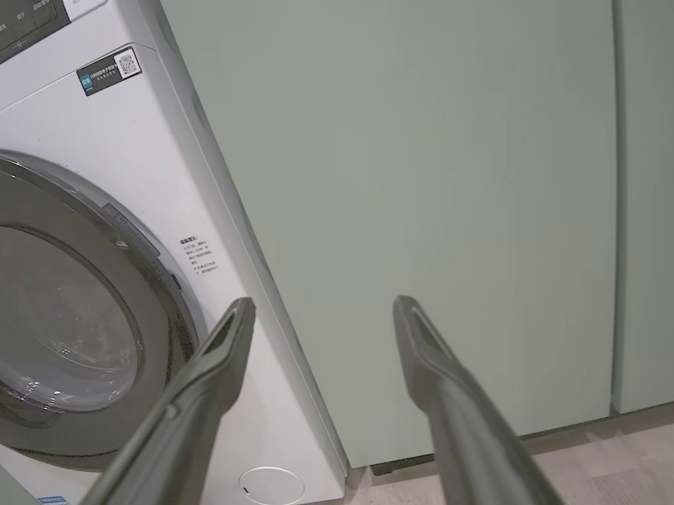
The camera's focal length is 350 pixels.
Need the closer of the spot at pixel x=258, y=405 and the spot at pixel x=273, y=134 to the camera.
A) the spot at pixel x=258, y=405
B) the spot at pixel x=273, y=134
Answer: B
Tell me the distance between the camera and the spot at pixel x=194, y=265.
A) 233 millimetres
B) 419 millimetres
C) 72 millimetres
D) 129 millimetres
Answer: B
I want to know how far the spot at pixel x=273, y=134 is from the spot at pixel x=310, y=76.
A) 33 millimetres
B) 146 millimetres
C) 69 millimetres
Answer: C
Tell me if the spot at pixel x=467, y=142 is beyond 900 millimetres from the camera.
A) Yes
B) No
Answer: B
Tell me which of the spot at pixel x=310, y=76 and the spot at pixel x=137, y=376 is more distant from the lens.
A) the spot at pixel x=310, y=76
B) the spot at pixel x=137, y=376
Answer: B
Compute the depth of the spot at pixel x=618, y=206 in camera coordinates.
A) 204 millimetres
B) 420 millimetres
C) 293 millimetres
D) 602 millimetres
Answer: B
